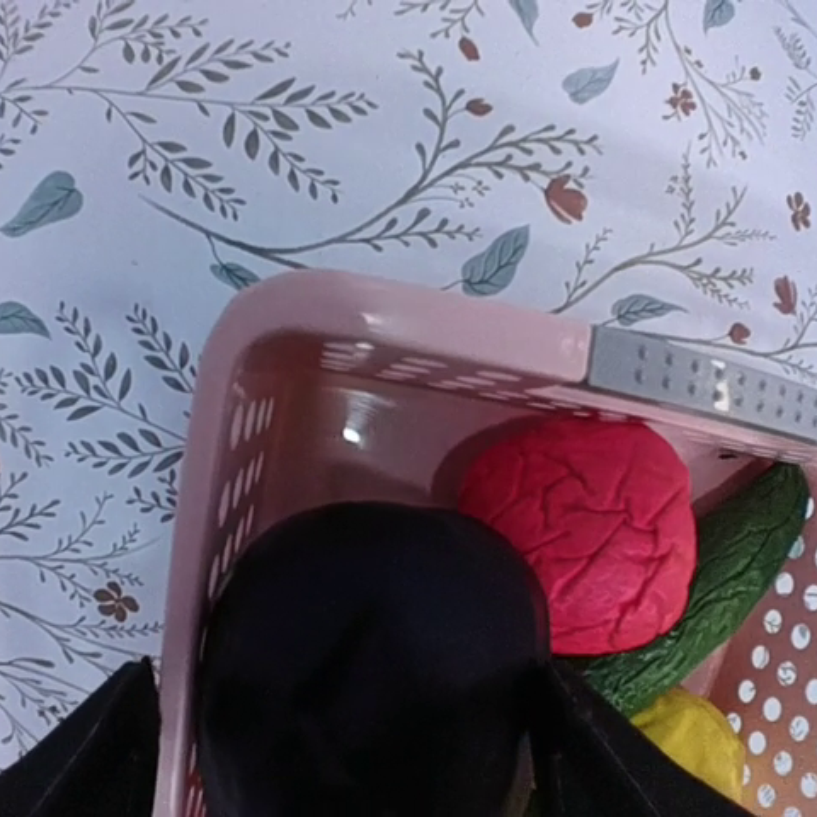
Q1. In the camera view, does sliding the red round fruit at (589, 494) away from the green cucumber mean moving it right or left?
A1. left

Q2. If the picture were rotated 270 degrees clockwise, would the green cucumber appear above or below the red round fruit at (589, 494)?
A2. above

